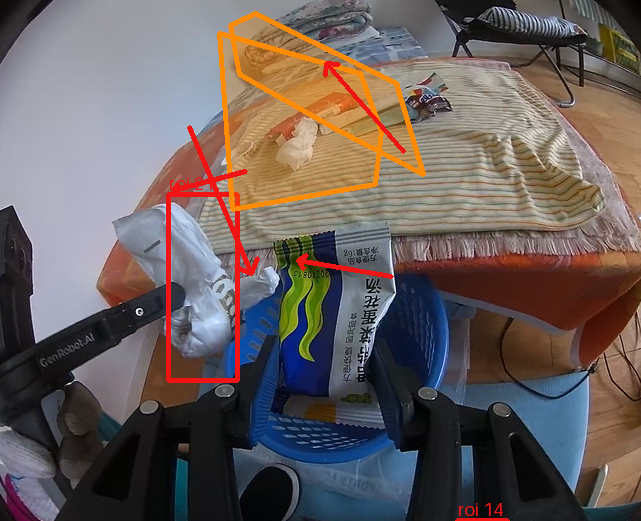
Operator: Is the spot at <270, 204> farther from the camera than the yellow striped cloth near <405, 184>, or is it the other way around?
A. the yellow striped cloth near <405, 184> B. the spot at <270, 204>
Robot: B
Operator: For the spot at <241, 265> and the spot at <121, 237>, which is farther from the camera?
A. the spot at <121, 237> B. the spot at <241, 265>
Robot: B
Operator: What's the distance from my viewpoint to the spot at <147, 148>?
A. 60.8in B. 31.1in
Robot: B
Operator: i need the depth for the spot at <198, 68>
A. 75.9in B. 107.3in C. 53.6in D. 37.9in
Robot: D
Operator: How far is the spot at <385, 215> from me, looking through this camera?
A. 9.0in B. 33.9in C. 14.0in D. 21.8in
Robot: A
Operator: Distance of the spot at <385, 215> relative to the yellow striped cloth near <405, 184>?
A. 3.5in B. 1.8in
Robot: B
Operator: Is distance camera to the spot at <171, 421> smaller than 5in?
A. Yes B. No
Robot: A
